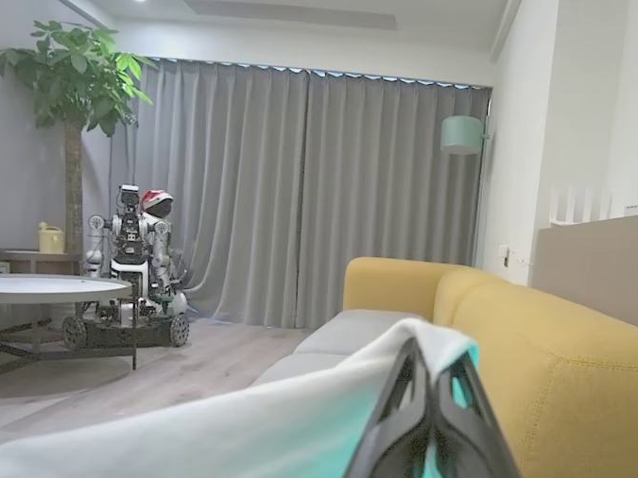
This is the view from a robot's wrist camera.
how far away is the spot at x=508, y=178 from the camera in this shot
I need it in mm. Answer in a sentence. The distance from the camera to the spot at x=508, y=178 is 2491mm.
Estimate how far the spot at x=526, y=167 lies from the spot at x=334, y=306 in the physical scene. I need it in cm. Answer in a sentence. The 3D distance between the spot at x=334, y=306 and the spot at x=526, y=167 comes to 228.5cm.
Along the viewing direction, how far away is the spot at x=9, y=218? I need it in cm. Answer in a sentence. Seen from the camera, the spot at x=9, y=218 lies at a depth of 337.6cm.
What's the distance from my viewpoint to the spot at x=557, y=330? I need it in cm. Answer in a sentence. The distance between the lens and the spot at x=557, y=330 is 64.5cm.
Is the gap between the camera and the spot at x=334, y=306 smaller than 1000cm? yes
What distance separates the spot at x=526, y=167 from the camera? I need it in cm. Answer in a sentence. The spot at x=526, y=167 lies at roughly 205.2cm from the camera.
